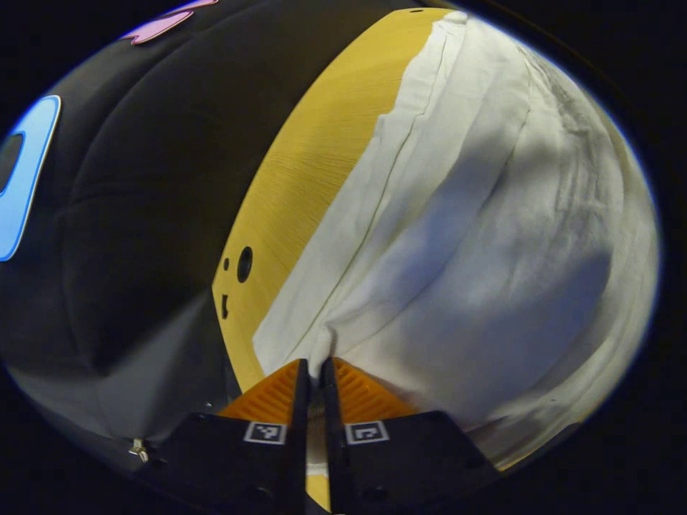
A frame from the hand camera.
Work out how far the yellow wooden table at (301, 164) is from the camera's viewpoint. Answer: approx. 11.2 inches
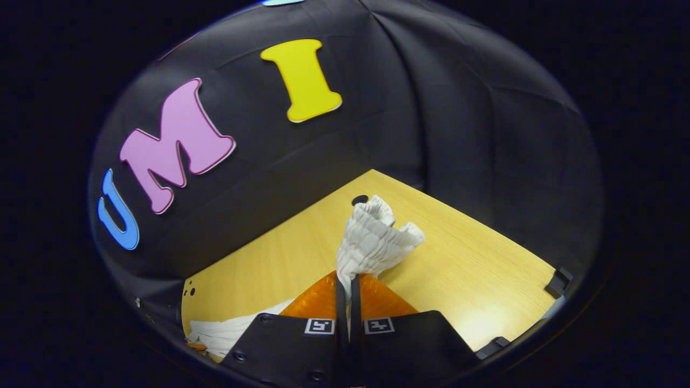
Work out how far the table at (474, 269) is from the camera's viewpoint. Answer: approx. 8.5 inches
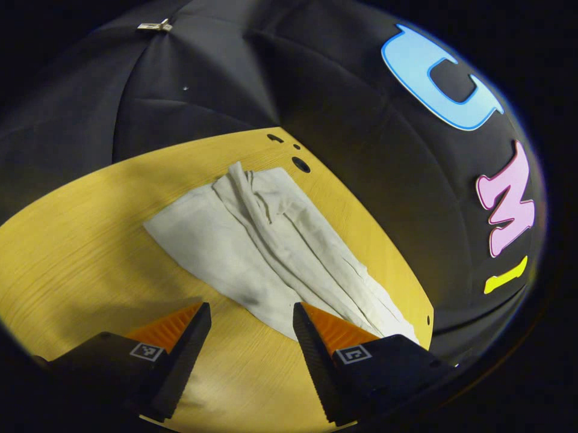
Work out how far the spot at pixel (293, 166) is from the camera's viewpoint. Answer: approx. 16.1 inches
